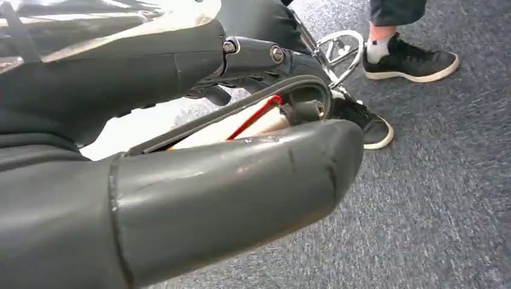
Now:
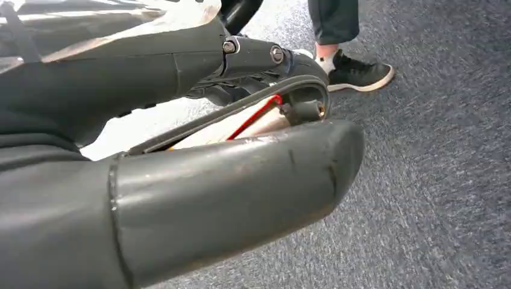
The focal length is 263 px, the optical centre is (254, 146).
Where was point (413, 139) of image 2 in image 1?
[475, 142]
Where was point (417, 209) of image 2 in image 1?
[473, 222]
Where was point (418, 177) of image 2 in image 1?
[478, 186]
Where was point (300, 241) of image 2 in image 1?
[331, 237]
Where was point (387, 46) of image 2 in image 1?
[453, 32]
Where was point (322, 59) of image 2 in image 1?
[374, 42]
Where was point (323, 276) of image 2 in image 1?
[353, 278]
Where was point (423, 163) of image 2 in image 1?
[486, 170]
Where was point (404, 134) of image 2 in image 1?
[465, 135]
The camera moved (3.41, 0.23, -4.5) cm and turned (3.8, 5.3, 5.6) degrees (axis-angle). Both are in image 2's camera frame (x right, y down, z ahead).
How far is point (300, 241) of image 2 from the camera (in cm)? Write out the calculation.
Match in image 1: (331, 237)
Lens distortion: small
Without the rotation = (331, 237) rotated by (-3.8, -5.3, -5.6) degrees = (316, 248)
Shift in x = 316 − 300 = 16 px
Pixels from centre = 316 − 254 = 62 px
Depth = (focal length × move right − pixels from centre × move ahead) ÷ shift = (263 × 3.41 − 62 × (-4.5)) ÷ 16 = (896.83 − (-279)) ÷ 16 = 1175.83 ÷ 16 = 73.5 cm
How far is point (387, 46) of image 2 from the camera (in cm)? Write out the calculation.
Match in image 1: (453, 32)
Lens distortion: small
Without the rotation = (453, 32) rotated by (-3.8, -5.3, -5.6) degrees = (403, 42)
Shift in x = 403 − 387 = 16 px
Pixels from centre = 403 − 254 = 149 px
Depth = (focal length × move right − pixels from centre × move ahead) ÷ shift = (263 × 3.41 − 149 × (-4.5)) ÷ 16 = (896.83 − (-670.5)) ÷ 16 = 1567.33 ÷ 16 = 98.0 cm
